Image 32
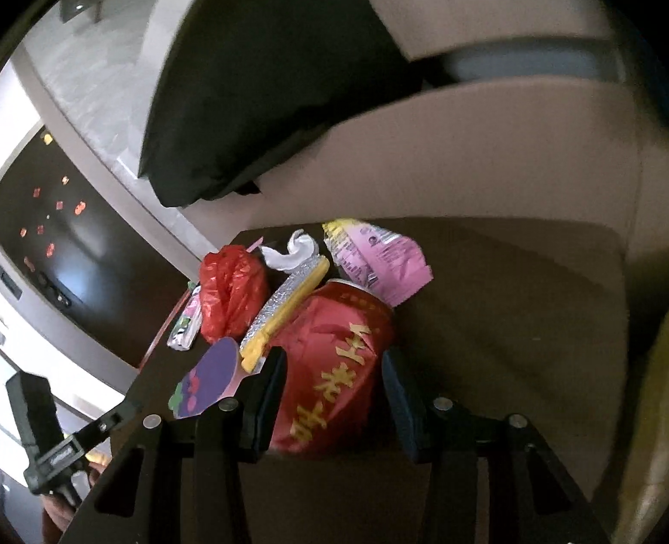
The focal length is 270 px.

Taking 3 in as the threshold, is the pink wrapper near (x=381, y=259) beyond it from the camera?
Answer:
yep
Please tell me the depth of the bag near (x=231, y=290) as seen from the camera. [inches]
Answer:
about 9.4 in
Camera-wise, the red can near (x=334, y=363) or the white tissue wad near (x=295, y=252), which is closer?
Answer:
the red can
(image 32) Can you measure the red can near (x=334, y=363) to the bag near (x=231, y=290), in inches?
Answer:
about 5.8 in
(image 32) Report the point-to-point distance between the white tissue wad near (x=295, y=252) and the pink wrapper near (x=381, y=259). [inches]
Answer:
about 4.3 in
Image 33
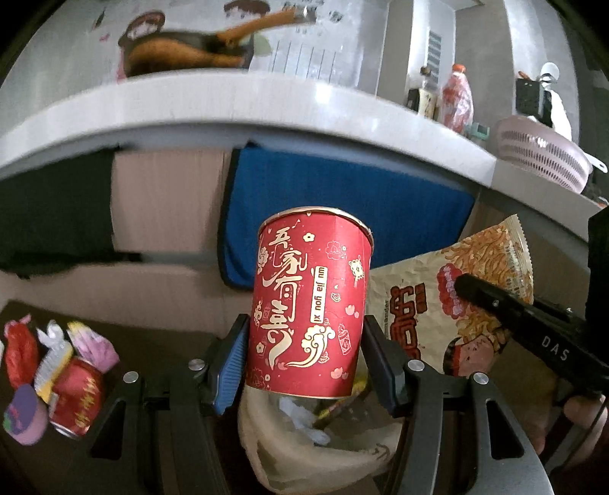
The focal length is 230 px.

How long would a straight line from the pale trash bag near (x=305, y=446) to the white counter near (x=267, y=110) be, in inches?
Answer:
about 13.3 in
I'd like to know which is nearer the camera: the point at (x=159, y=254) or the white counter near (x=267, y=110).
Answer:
the white counter near (x=267, y=110)
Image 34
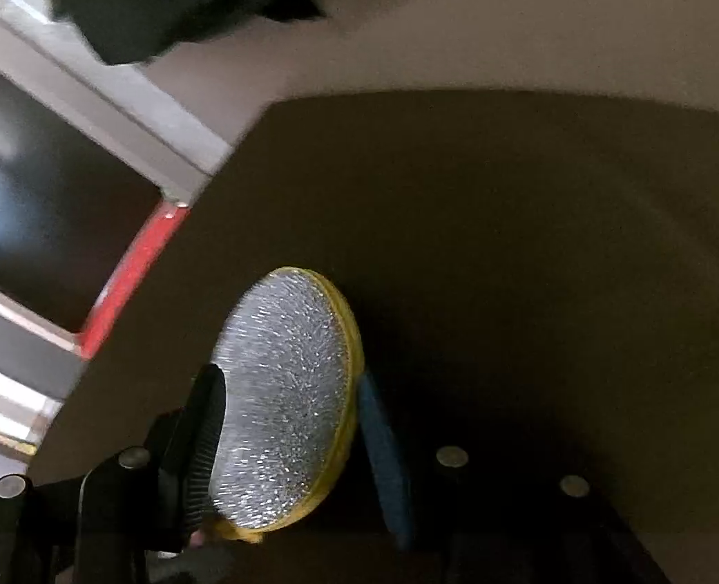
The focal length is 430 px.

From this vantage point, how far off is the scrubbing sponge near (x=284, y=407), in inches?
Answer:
about 5.5 in
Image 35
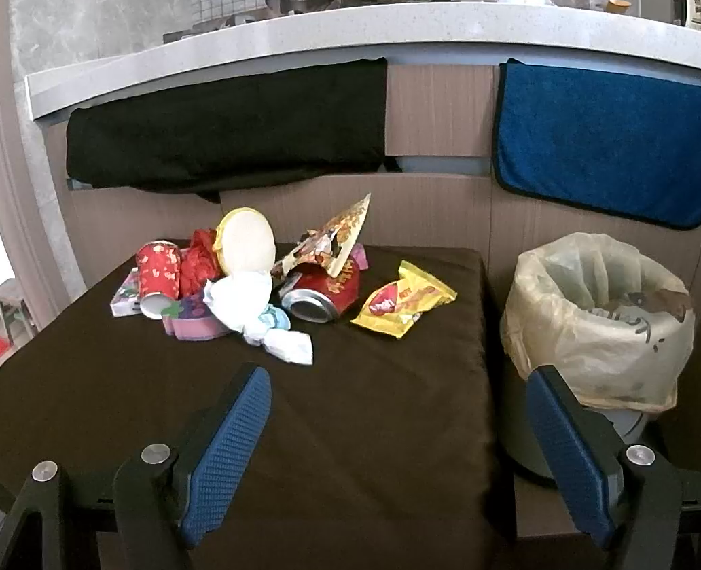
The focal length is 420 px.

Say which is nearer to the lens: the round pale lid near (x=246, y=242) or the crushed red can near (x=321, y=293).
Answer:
the crushed red can
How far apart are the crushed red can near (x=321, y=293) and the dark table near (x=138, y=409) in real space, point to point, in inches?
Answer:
about 9.0 in
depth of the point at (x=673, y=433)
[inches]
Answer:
about 23.7 in
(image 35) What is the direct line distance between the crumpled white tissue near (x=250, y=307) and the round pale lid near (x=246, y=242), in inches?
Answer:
about 4.9 in
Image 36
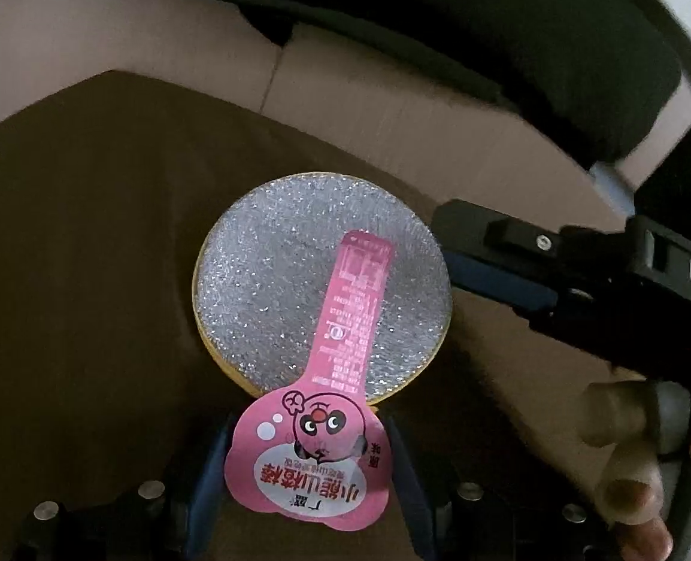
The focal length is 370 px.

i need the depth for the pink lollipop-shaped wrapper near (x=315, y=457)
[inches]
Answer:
about 3.6 in
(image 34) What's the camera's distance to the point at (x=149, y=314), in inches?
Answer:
about 12.0 in
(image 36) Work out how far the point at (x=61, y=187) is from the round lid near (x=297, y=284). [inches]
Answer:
about 5.3 in
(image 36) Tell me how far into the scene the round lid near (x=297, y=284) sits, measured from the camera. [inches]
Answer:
about 5.0 in
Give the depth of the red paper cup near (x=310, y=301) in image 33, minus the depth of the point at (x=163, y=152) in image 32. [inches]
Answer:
-11.5 in
